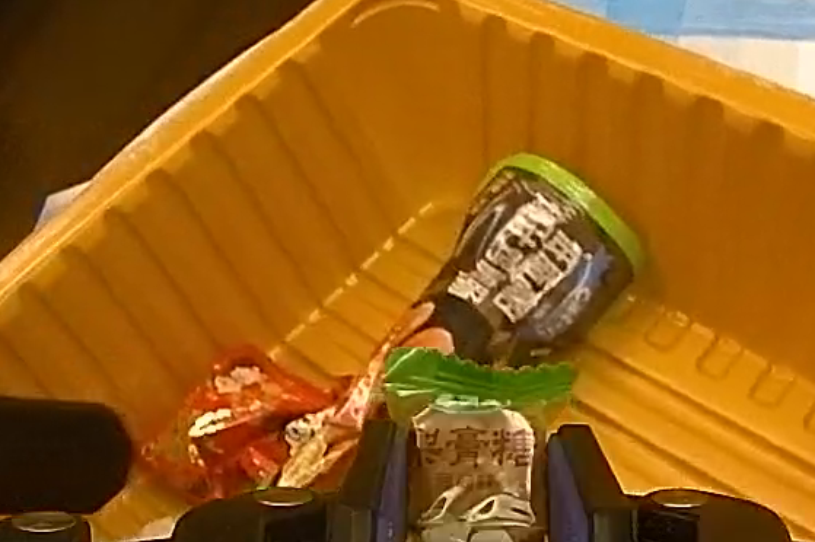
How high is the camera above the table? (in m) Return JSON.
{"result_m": 0.227}

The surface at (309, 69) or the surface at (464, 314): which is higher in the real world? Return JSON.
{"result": "surface at (309, 69)"}

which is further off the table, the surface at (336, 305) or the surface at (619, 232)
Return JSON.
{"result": "surface at (619, 232)"}

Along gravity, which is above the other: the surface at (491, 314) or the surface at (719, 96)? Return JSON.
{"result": "surface at (719, 96)"}

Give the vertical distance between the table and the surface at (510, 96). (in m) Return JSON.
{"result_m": 0.043}

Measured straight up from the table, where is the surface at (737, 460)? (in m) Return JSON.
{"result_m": 0.000}

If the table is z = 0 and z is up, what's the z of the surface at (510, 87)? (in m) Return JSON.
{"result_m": 0.045}

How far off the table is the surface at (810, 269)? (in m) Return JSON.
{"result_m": 0.032}

